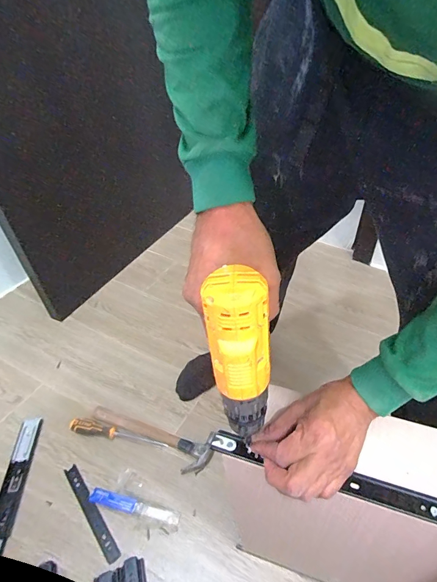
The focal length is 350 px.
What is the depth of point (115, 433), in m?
0.815
